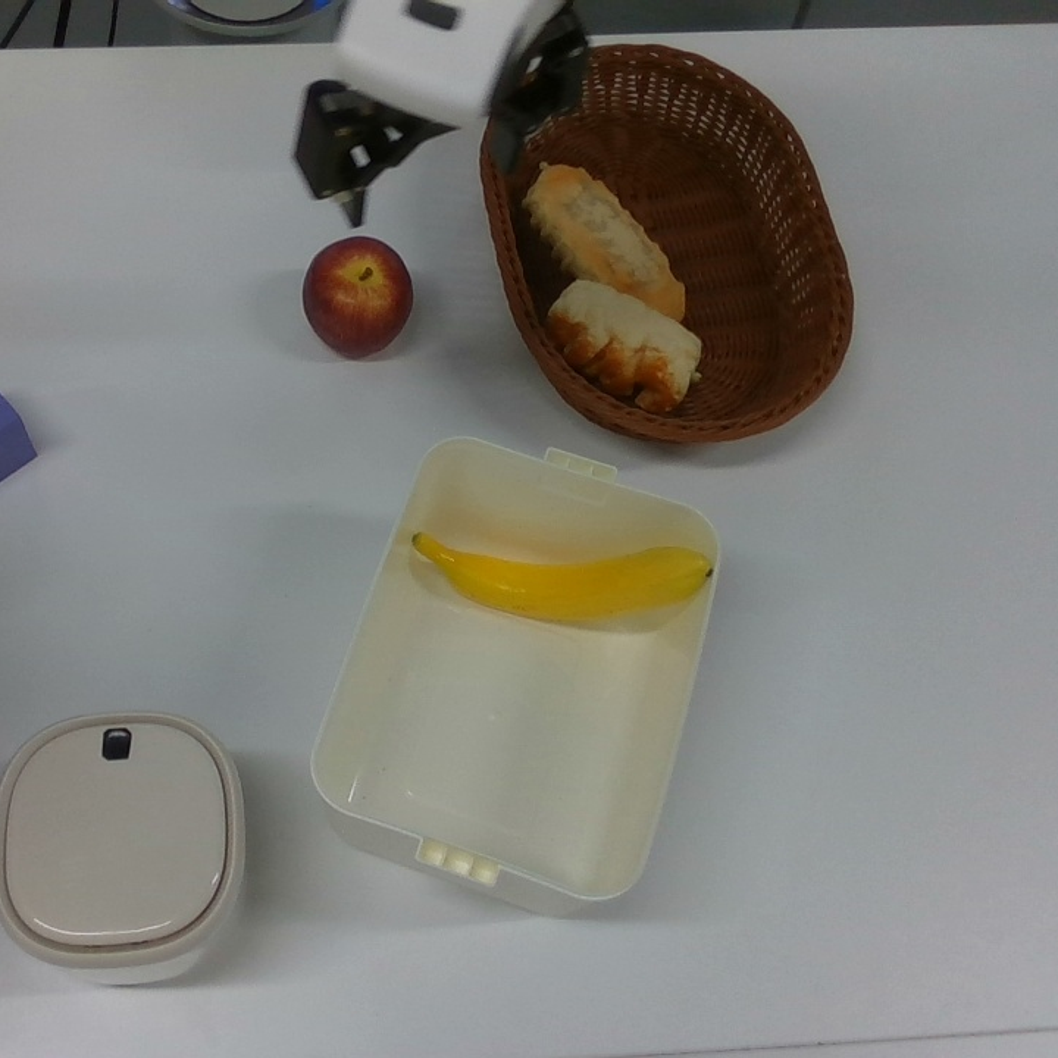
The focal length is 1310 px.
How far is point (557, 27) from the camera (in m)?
0.638
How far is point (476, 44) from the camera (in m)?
0.512
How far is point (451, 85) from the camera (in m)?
0.513
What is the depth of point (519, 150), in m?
0.707
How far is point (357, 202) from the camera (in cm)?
68.8
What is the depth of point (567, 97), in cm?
67.4
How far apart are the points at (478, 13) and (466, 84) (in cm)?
2.8
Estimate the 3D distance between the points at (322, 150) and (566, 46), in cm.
12.9
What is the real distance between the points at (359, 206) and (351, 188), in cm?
2.2
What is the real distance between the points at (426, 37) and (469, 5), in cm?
2.1
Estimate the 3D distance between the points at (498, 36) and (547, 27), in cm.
14.1
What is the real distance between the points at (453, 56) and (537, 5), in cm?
4.5
